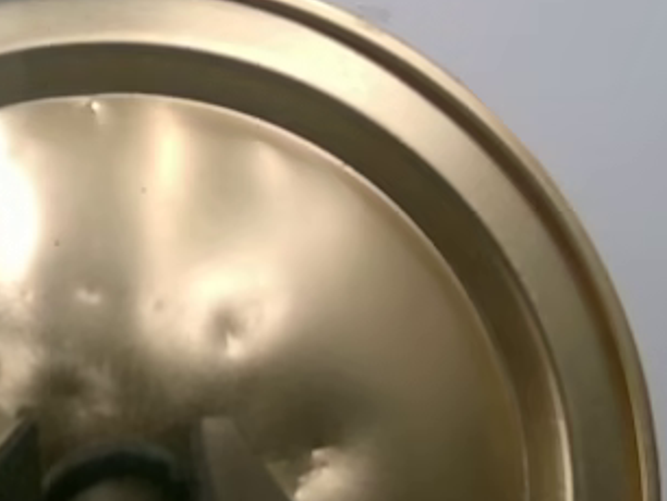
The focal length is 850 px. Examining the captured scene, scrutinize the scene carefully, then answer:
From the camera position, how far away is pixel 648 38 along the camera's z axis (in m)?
0.36

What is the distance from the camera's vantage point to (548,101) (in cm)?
35.7

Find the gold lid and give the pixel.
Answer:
(81, 247)

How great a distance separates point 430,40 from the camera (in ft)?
1.14

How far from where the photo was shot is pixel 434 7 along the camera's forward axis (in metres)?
0.35
